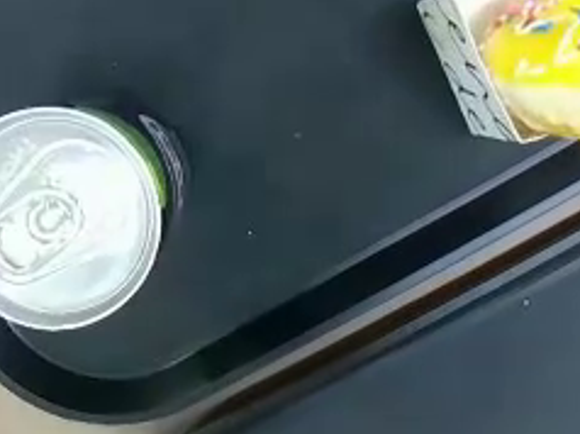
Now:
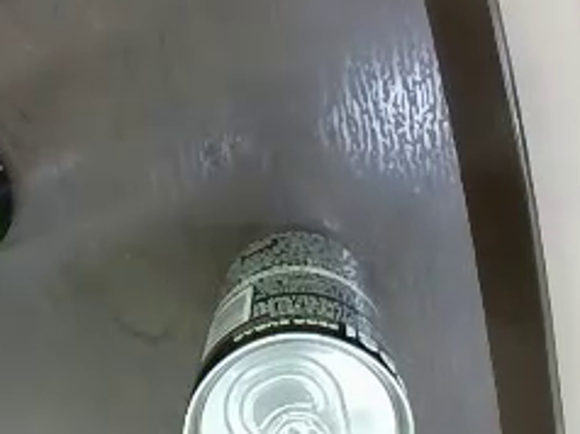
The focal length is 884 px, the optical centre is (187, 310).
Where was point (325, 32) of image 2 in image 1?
out of view
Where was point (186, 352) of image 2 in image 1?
out of view
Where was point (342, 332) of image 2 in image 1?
out of view
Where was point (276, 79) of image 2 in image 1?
out of view
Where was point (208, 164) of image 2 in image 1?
out of view
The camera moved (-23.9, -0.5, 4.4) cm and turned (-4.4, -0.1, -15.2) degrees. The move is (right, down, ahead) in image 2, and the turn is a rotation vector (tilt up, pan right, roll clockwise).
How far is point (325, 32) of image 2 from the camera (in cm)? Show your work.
In image 1: out of view, so can't triangulate
Estimated depth ≈ 28.0 cm
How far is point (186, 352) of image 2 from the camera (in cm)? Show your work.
In image 1: out of view, so can't triangulate
Estimated depth ≈ 32.0 cm
